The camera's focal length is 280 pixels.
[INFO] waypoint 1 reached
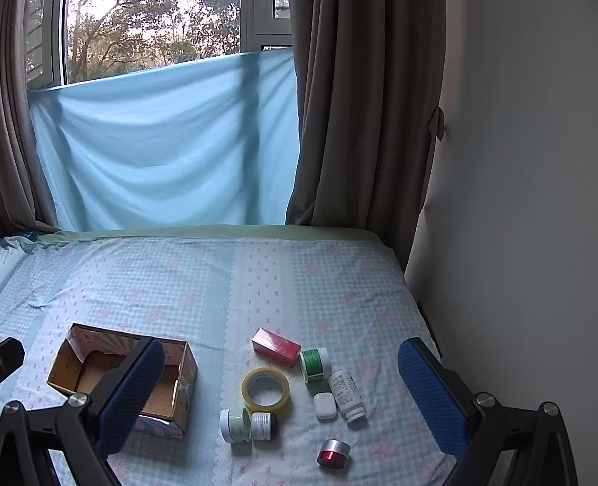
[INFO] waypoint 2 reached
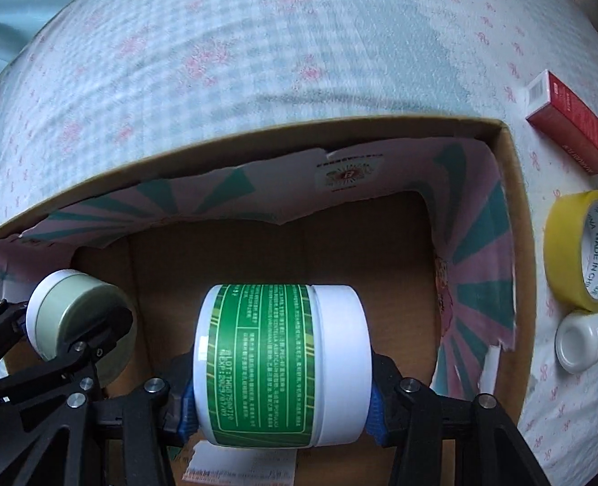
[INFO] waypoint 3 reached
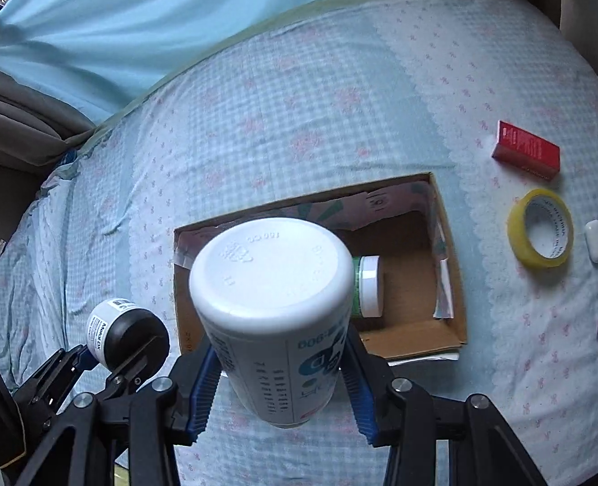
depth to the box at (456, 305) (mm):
229
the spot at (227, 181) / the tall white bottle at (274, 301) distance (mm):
427
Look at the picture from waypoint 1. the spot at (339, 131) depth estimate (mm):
869
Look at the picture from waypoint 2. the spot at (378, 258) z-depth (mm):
177
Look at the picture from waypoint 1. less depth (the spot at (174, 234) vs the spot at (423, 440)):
spot at (423, 440)
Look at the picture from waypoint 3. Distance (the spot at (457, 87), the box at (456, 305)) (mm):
354
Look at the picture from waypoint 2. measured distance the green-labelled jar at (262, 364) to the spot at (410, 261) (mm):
131
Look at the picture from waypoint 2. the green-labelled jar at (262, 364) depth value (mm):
80
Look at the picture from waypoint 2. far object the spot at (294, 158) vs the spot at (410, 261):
spot at (410, 261)
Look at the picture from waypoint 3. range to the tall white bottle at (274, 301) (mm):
74
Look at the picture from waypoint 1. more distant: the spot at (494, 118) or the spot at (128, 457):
spot at (494, 118)
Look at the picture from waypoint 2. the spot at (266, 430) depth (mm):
77
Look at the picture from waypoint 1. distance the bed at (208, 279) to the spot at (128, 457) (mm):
564
